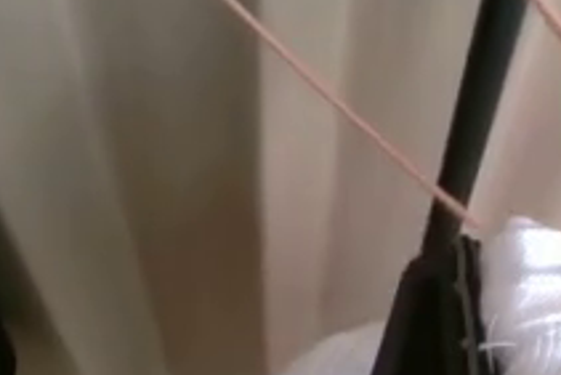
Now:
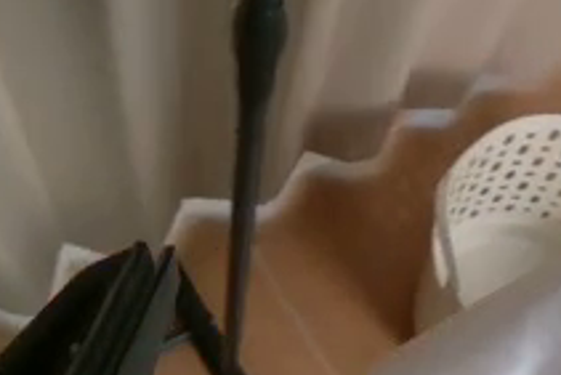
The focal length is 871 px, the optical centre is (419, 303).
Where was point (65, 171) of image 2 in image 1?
out of view
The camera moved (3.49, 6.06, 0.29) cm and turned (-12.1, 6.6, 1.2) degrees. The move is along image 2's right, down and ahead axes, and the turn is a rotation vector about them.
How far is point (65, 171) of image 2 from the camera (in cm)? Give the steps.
Same point in image 1: out of view, so can't triangulate
Depth by eye ~ 103.5 cm
